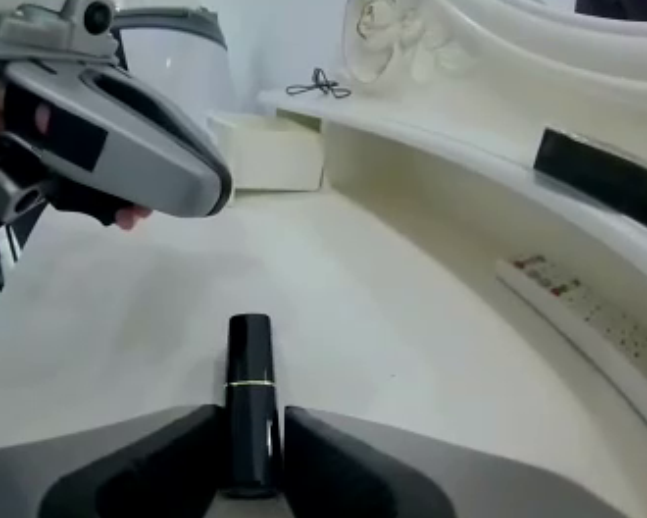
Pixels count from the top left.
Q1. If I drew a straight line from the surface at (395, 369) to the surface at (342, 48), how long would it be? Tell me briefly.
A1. roughly 43.2 centimeters

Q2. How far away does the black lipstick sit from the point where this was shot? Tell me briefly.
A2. About 11.7 centimeters.

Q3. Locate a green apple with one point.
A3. I can't tell, because I don't see any green apple.

